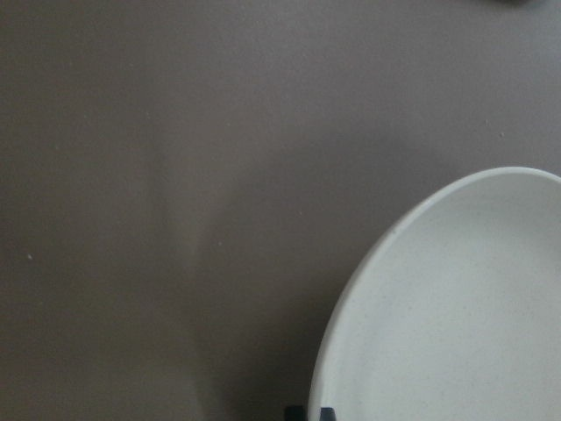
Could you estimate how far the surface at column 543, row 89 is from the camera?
Around 27.2 cm
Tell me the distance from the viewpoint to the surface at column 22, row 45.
Around 17.1 cm
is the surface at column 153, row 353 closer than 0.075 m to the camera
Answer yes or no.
No
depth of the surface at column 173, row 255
Around 18.4 cm
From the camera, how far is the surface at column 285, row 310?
Around 19.9 cm
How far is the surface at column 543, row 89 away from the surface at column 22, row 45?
Around 30.3 cm
